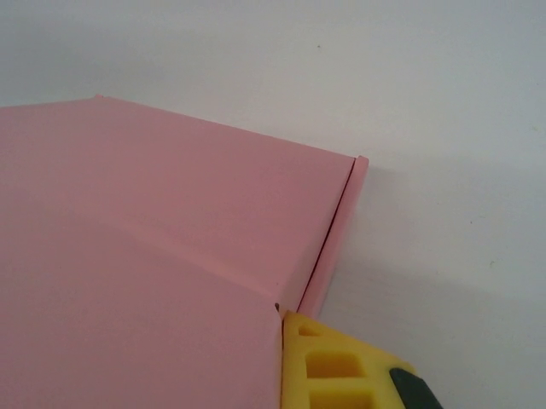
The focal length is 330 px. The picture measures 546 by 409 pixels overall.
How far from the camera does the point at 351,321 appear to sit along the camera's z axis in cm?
14.9

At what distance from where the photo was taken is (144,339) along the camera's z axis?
0.07 m

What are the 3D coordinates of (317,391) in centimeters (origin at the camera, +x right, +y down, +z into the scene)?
(0.8, 3.3, 5.8)

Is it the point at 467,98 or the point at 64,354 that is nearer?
the point at 64,354

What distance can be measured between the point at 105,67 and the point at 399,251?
27.7 cm

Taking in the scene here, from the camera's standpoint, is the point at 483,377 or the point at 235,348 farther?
the point at 483,377

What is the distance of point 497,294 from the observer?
5.86 inches

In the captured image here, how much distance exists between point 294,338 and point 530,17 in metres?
0.33

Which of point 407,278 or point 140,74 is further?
point 140,74

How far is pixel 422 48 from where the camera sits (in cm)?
25.5

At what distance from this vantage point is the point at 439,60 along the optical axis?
0.24 meters

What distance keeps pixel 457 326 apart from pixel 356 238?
2.32 inches

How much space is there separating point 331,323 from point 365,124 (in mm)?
129

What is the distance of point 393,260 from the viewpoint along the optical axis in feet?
0.54

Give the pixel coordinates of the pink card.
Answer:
(153, 256)

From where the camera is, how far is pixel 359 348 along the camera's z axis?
0.07m

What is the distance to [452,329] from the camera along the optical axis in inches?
5.62

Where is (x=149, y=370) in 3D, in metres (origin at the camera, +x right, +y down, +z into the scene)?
(-0.024, 0.032, 0.063)
